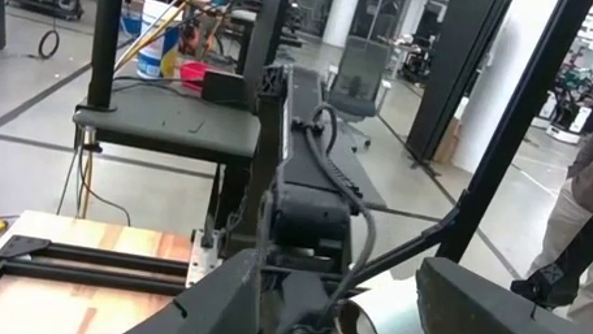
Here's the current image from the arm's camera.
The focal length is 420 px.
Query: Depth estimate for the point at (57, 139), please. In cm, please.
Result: 288.8cm
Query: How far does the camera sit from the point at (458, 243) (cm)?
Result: 71.7cm
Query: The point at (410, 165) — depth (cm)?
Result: 430.1cm
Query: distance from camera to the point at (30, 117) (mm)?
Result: 3069mm
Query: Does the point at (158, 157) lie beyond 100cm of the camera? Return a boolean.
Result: True
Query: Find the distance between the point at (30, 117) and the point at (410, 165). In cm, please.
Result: 332.7cm
